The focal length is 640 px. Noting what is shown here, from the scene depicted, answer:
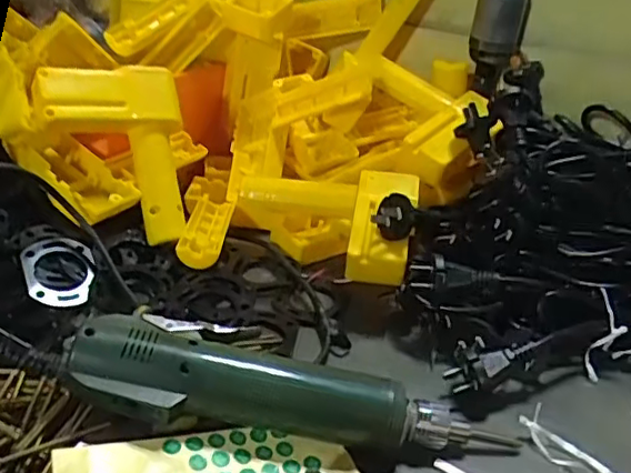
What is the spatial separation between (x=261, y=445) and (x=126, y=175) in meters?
0.289

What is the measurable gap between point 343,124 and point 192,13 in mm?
170

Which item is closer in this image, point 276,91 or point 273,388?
point 273,388

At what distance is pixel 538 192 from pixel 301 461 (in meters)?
0.265

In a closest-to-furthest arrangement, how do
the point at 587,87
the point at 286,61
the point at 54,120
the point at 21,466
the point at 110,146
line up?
the point at 21,466
the point at 54,120
the point at 110,146
the point at 587,87
the point at 286,61

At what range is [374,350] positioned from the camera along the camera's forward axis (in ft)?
1.458

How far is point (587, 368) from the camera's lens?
1.436 ft

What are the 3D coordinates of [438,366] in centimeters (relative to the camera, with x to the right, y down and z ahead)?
(8.3, 8.8, 43.4)

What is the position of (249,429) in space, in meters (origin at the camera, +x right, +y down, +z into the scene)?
(-0.037, 0.107, 0.355)

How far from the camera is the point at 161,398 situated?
0.331m

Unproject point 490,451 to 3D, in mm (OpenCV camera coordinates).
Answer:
(101, 124, 369)

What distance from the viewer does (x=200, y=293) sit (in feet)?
1.536

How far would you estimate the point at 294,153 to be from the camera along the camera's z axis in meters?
0.621

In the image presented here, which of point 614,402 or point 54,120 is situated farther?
point 54,120

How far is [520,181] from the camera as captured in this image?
0.467 metres

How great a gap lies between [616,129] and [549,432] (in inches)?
12.33

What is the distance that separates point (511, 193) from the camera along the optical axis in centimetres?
47.1

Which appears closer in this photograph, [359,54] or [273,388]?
[273,388]

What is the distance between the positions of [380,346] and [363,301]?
0.146ft

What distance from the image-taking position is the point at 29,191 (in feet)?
1.641

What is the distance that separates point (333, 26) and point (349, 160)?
176mm

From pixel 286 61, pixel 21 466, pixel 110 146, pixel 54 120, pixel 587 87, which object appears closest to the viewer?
pixel 21 466

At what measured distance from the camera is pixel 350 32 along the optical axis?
68.1cm
